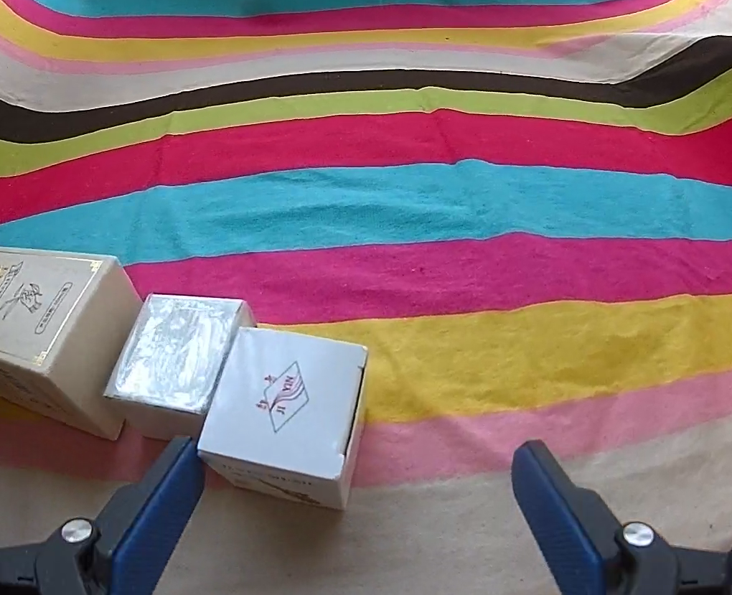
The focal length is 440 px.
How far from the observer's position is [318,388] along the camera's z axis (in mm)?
113

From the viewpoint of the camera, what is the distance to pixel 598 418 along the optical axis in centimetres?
14.7

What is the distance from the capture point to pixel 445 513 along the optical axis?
12.9 cm

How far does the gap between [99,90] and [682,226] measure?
1.626ft

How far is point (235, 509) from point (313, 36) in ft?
1.437

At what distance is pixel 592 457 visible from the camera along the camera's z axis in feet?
0.452

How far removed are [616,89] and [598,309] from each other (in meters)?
0.292

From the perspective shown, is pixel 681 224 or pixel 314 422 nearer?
pixel 314 422

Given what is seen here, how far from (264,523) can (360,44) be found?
1.350ft

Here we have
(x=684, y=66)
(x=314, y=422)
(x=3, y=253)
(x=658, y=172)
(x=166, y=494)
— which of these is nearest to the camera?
(x=166, y=494)

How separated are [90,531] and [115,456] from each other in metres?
0.091

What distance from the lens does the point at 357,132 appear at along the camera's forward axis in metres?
0.268

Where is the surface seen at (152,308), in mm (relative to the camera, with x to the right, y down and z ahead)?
(-74, 3, 141)

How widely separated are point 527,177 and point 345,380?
0.182 metres

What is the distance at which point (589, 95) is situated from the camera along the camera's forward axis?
12.82 inches

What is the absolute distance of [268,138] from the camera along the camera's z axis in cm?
26.7

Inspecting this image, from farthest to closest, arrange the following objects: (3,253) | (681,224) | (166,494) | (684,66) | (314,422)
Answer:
(684,66) → (681,224) → (3,253) → (314,422) → (166,494)

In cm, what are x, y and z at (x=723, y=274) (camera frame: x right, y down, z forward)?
(20.6, -1.6, 19.3)

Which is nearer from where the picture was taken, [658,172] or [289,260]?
[289,260]

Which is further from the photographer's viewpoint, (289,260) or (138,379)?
(289,260)

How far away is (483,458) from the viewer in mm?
140

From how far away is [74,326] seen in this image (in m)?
0.118

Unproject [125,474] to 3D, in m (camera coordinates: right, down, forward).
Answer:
(-0.089, 0.065, 0.136)
